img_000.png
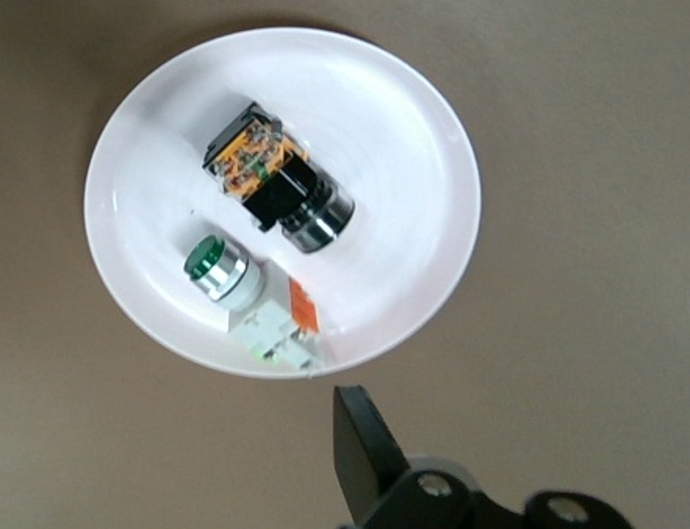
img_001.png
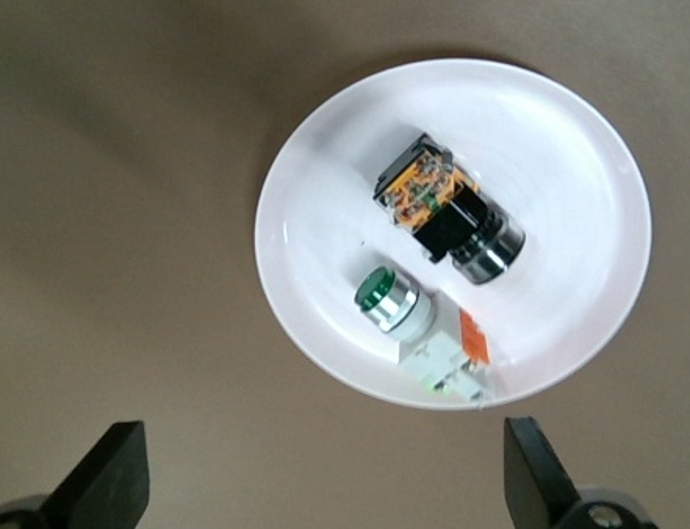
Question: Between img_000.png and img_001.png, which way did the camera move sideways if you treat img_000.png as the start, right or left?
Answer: left

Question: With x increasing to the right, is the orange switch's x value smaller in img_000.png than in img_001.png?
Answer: yes

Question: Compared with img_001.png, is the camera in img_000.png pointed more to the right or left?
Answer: right

